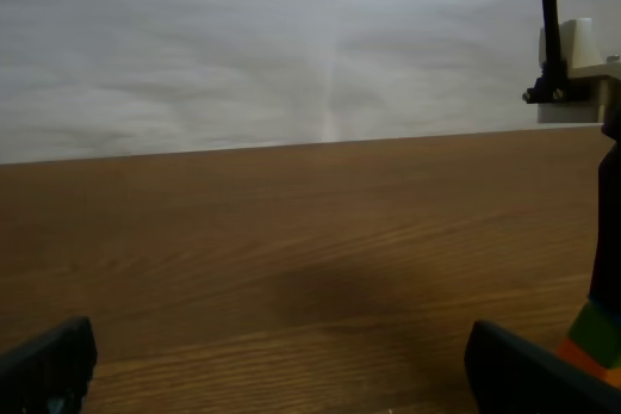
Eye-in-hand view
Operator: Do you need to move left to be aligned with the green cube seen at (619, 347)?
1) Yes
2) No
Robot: 2) No
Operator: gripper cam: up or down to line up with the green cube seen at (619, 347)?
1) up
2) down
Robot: 2) down
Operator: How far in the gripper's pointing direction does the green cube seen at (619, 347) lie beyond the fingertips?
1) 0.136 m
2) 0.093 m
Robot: 2) 0.093 m
